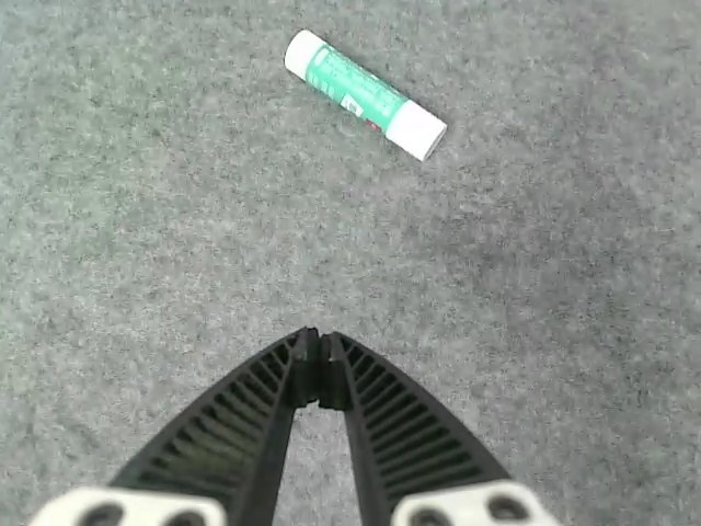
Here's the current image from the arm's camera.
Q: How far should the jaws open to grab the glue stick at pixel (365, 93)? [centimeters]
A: approx. 1.9 cm
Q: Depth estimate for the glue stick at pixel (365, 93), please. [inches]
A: approx. 9.2 in
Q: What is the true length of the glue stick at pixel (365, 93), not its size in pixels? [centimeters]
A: approx. 8.7 cm
